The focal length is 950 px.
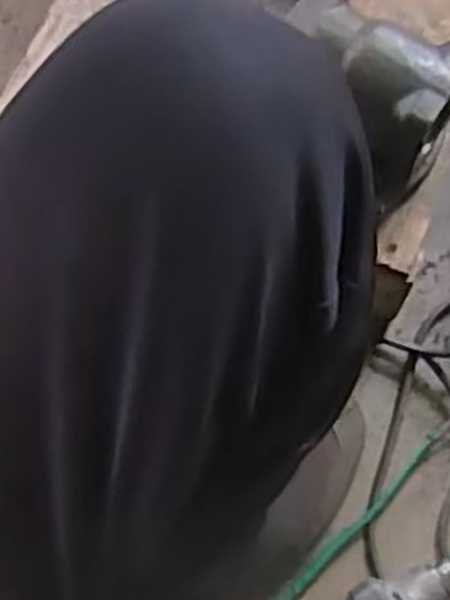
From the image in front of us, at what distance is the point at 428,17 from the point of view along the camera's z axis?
2.515 ft

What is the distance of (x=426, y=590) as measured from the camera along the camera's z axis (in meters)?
0.68

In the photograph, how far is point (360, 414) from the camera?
0.73 metres

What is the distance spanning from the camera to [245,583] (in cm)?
68.7
